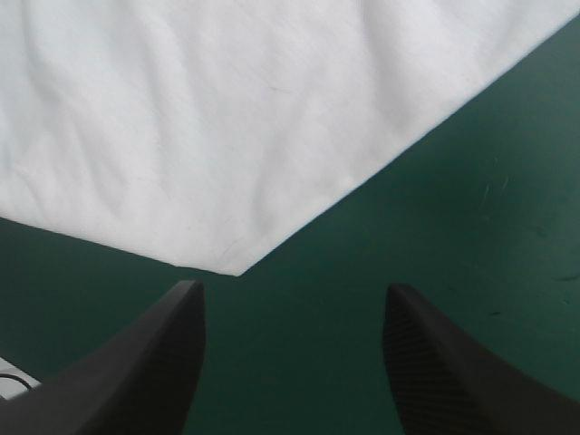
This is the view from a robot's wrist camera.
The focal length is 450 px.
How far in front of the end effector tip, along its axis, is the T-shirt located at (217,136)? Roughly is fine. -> ~11 cm
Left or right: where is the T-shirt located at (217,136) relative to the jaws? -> left
